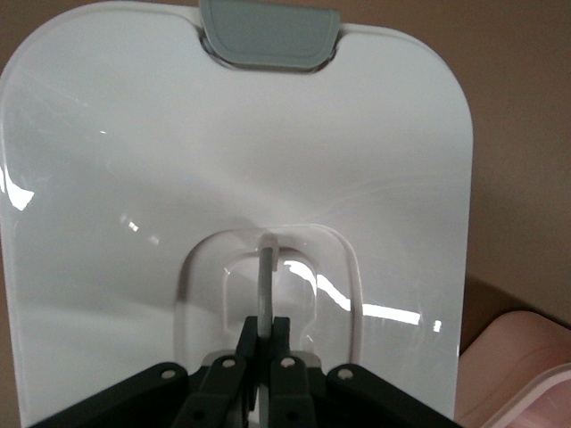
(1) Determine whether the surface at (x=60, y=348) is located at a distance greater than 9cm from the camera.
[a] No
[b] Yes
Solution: [b] Yes
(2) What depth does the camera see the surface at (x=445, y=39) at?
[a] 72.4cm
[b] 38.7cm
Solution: [b] 38.7cm
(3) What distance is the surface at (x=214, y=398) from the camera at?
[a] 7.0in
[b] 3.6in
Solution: [b] 3.6in
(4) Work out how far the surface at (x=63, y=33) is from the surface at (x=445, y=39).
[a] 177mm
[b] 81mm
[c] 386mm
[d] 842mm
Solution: [c] 386mm
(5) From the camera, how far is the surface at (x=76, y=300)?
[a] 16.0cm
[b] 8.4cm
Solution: [a] 16.0cm
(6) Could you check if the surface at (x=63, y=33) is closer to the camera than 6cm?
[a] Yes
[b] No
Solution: [b] No
